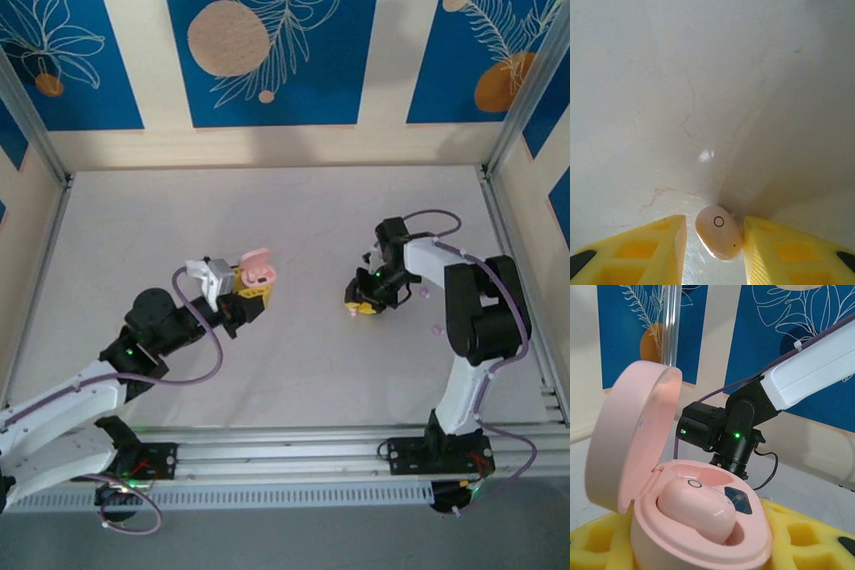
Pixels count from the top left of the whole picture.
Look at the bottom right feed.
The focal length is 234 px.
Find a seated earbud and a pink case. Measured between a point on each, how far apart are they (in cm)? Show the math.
Seated earbud: pixel (696, 510), depth ≈ 6.6 cm
Pink case: pixel (706, 552), depth ≈ 5.7 cm
Gap across the image ≈ 0.8 cm
Depth gap = 6.6 - 5.7 = 0.9 cm
Straight-line distance = sqrt(gap across the image^2 + depth gap^2) = sqrt(0.8^2 + 0.9^2) = 1.2 cm
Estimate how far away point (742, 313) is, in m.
0.69
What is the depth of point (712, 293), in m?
0.72
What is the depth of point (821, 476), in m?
0.70
